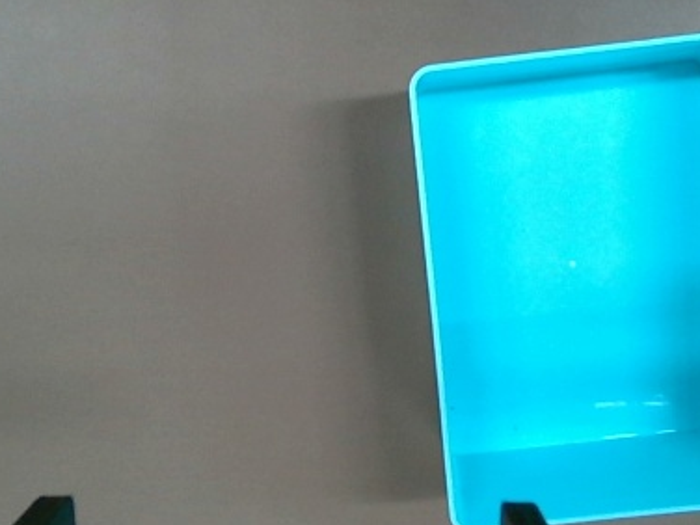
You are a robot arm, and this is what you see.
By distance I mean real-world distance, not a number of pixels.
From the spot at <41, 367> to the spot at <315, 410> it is 0.23 m.
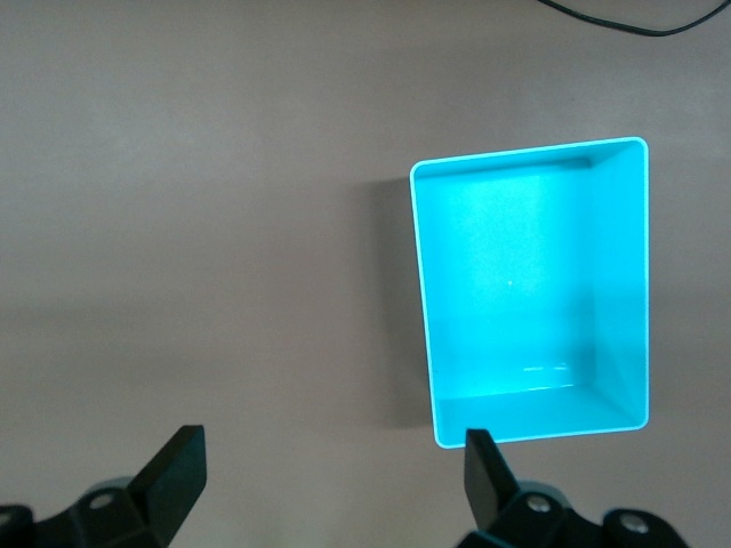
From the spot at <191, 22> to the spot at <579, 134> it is 0.48 m.
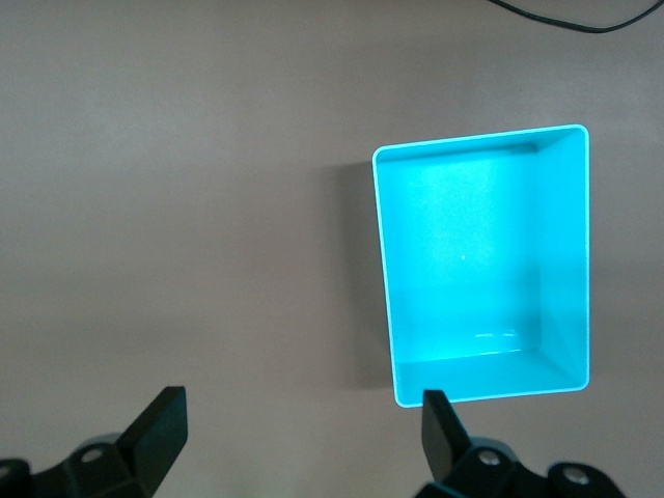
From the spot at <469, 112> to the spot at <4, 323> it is 0.73 m.
